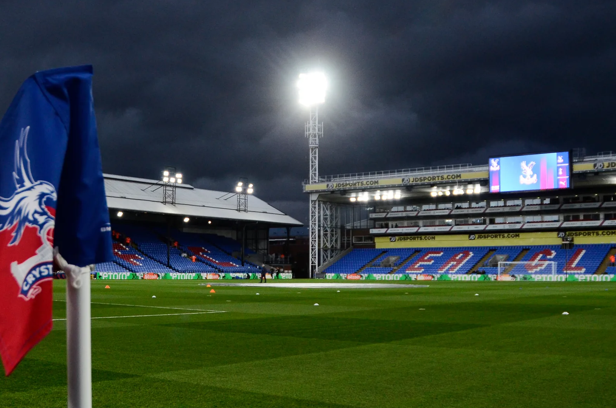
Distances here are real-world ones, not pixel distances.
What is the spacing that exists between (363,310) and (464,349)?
9.06 metres

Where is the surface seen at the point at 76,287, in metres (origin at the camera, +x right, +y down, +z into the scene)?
(-0.75, 0.27, 2.08)

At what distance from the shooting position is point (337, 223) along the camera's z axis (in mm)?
78738

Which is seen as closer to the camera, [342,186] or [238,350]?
[238,350]

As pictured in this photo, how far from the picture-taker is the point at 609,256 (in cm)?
6451

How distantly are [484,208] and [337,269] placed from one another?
58.4 ft

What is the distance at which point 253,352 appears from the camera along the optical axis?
1048cm

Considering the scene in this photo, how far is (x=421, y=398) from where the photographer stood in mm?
7012

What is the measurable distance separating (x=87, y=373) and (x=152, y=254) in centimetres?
6625

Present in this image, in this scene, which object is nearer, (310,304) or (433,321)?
(433,321)

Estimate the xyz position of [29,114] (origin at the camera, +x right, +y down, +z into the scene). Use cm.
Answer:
(-93, -30, 210)

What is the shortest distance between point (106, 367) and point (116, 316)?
8.46 m

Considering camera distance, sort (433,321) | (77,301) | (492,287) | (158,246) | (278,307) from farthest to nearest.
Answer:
1. (158,246)
2. (492,287)
3. (278,307)
4. (433,321)
5. (77,301)

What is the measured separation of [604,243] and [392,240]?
2241 centimetres

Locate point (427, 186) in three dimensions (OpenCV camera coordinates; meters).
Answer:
(12.45, -1.84, 70.06)

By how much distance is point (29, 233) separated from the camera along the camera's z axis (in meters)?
2.10

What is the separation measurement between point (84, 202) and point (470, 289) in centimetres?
3794

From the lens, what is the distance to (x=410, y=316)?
18.3 m

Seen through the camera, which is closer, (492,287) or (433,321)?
(433,321)

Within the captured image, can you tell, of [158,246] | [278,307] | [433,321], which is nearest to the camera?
[433,321]

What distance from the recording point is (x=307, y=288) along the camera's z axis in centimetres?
3810

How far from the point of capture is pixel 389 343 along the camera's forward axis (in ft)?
39.4

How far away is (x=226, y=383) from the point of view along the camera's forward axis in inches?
302
